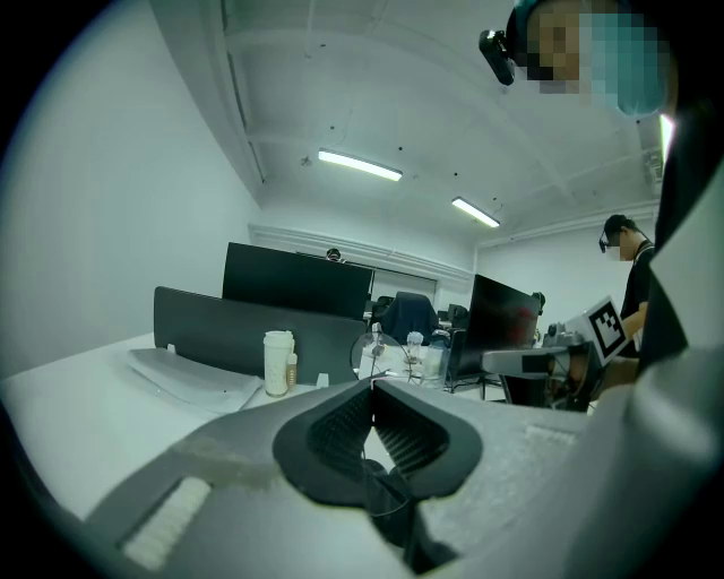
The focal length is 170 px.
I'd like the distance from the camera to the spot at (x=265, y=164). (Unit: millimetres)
About 2598 mm.

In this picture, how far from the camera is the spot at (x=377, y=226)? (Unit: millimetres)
About 3357 mm.

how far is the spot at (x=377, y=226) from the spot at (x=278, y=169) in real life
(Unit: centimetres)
About 234.8 cm.

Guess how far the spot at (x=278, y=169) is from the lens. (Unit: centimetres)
About 272.7 cm.

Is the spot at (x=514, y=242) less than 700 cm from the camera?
Yes.

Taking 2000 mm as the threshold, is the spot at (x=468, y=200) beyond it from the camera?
Yes.

